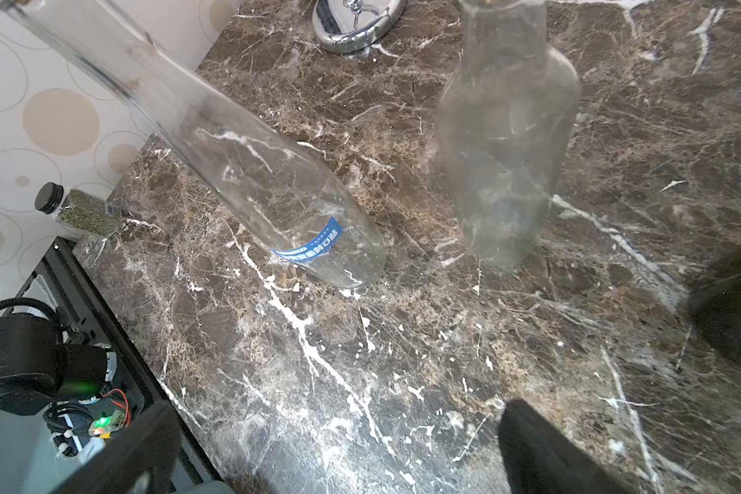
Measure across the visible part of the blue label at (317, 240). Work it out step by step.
Real size ≈ 4.6 cm
Opposite edges: (285, 259), (341, 227)
Size in the image = √((341 - 285)² + (259 - 227)²) = 64 px
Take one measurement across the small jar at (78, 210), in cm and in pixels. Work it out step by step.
Real size ≈ 5.4 cm
Opposite edges: (71, 228), (85, 193)
Size in the image = √((85 - 71)² + (228 - 193)²) = 38 px
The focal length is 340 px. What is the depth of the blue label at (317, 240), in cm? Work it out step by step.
Depth = focal length × real size / size in the image = 340 × 4.6 / 64 = 24.4 cm
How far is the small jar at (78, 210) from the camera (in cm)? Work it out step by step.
Depth = focal length × real size / size in the image = 340 × 5.4 / 38 = 48.3 cm
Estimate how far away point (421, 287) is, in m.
0.332
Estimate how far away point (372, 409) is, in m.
0.313
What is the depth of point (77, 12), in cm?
11.7
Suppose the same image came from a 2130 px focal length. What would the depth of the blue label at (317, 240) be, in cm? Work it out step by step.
Depth = focal length × real size / size in the image = 2130 × 4.6 / 64 = 153.1 cm
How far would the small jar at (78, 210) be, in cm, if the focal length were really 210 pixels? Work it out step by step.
Depth = focal length × real size / size in the image = 210 × 5.4 / 38 = 29.8 cm
